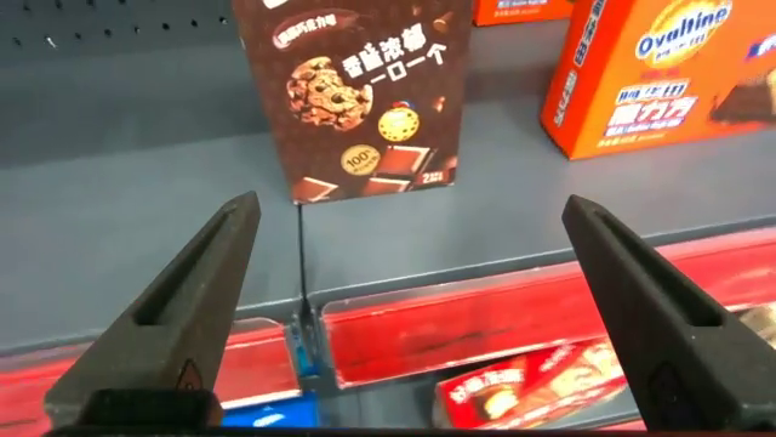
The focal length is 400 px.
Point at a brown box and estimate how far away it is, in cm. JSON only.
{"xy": [357, 60], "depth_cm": 16.8}
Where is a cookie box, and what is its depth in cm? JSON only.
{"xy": [531, 389], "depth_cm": 44.9}
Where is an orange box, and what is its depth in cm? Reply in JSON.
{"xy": [663, 80], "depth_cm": 20.8}
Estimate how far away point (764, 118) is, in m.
0.241
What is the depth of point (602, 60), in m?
0.199
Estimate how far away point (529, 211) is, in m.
0.217
